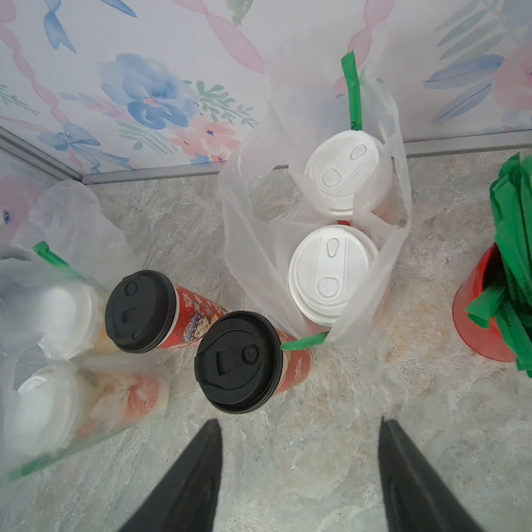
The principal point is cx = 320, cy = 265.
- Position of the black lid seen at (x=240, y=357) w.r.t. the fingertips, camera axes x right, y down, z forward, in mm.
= (-61, 27, 178)
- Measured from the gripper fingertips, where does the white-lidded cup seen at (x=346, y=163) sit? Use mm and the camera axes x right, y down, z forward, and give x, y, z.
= (39, -145, 196)
